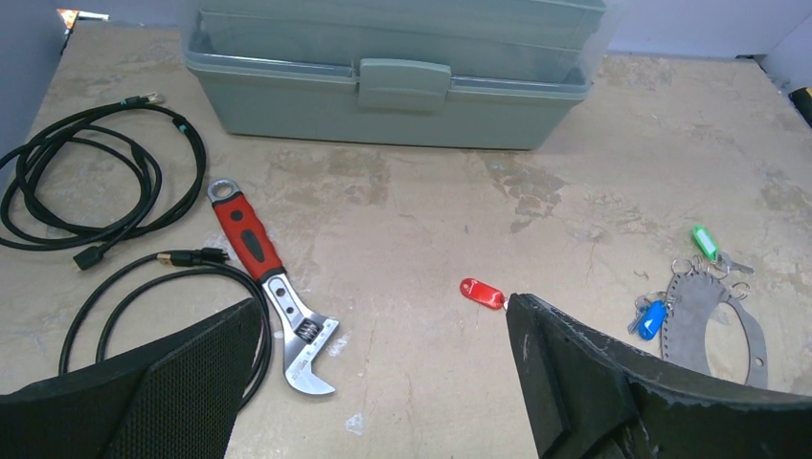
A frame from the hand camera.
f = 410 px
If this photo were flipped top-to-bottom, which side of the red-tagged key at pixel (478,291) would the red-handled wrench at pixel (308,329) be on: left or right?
Left.
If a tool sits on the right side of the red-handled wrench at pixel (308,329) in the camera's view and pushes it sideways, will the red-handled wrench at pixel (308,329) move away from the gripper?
Yes.
